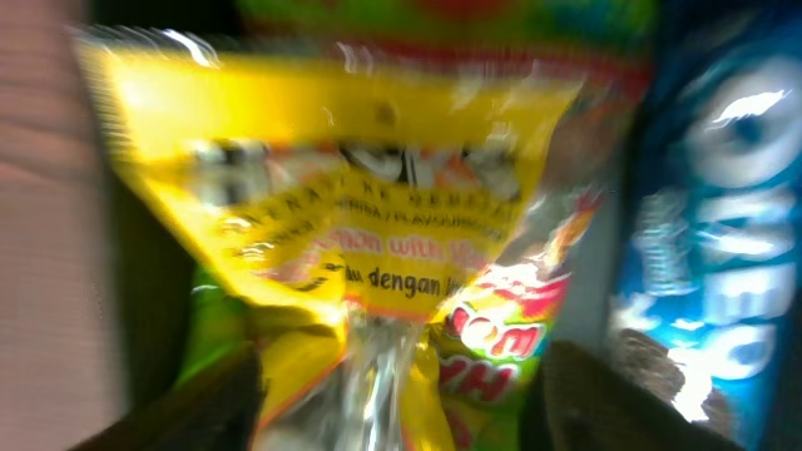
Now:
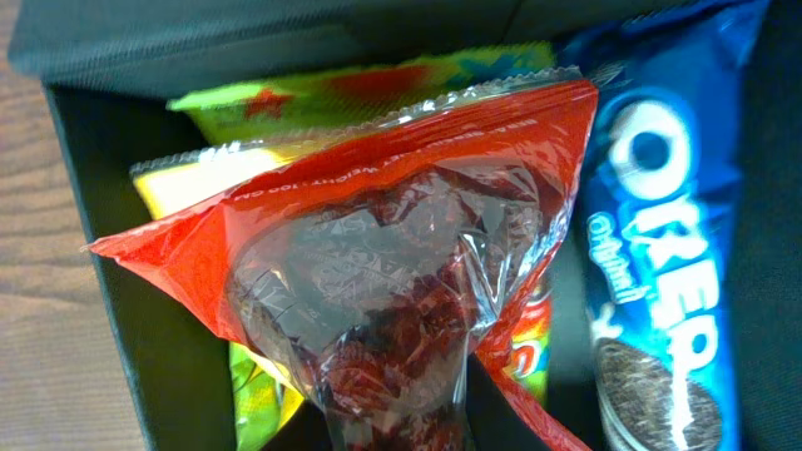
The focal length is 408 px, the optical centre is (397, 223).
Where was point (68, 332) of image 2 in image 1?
[27, 209]
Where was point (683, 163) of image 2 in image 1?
[781, 153]
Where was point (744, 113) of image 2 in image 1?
out of view
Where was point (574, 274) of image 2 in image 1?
[603, 258]
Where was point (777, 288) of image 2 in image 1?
out of view
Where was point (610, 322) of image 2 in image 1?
[639, 313]
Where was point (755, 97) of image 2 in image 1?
out of view
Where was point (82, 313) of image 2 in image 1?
[47, 191]
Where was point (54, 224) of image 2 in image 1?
[30, 81]
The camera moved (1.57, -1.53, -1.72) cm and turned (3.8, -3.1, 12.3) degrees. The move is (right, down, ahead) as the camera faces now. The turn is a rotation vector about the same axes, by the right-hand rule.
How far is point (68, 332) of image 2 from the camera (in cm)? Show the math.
In image 1: (27, 209)
Lens distortion: small
With the camera's turn undone = (27, 209) rotated by (-3.8, 3.1, -12.3) degrees = (71, 310)
Disparity in y = 310 - 332 = -22 px
Pixels from centre = 310 - 223 = 87 px
Depth = (focal length × move down - pixels from centre × move ahead) / disparity = (408 × (-1.53) - 87 × (-1.72)) / (-22) = (-624.24 - (-149.64)) / (-22) = -474.6 / (-22) = 21.6 cm
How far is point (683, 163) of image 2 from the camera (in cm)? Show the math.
In image 1: (781, 153)
Lens distortion: small
With the camera's turn undone = (781, 153) rotated by (-3.8, 3.1, -12.3) degrees = (796, 92)
Disparity in x = 796 - 683 = 113 px
Pixels from centre = 796 - 397 = 399 px
Depth = (focal length × move right - pixels from centre × move ahead) / disparity = (408 × 1.57 - 399 × (-1.72)) / 113 = (640.56 - (-686.28)) / 113 = 1326.84 / 113 = 11.7 cm
